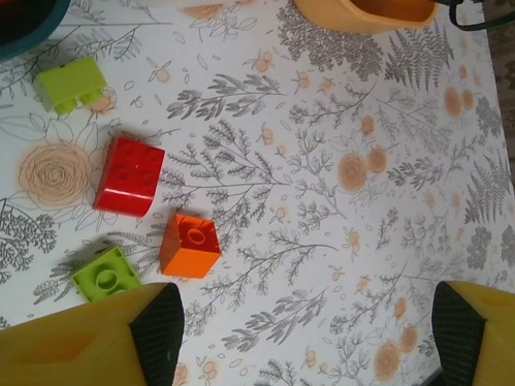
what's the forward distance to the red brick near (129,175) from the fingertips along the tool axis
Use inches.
6.1

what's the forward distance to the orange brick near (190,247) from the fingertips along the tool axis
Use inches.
5.7

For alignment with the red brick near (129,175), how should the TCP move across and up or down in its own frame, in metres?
left 0.111, down 0.053

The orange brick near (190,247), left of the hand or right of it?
left

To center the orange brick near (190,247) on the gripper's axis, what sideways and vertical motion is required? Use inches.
left 3.0, down 4.0

